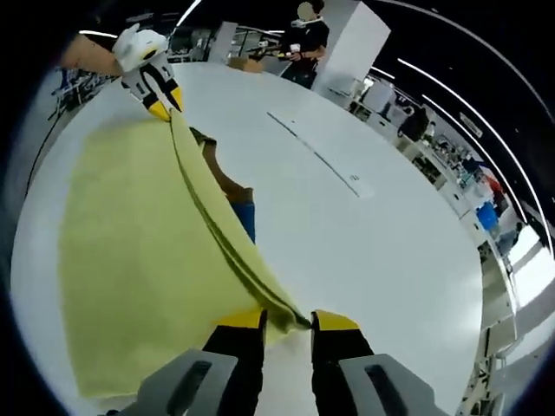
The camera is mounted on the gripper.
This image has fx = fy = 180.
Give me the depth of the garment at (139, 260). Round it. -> Relative to the camera, the garment at (139, 260) sits at a depth of 10 centimeters.
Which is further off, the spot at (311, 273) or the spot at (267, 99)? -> Between the spot at (311, 273) and the spot at (267, 99), the more distant from the lens is the spot at (267, 99).
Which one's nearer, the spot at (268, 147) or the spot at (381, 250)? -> The nearer to the camera, of the spot at (268, 147) and the spot at (381, 250), is the spot at (381, 250).
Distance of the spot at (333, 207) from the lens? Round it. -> The distance between the lens and the spot at (333, 207) is 23 centimeters.
